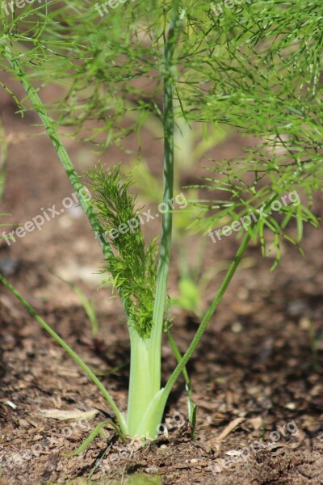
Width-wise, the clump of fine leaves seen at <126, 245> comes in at 1 in.
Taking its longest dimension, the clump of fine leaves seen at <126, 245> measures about 4 in.
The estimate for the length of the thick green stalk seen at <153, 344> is 9 in.
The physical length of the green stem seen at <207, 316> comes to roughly 4 in.
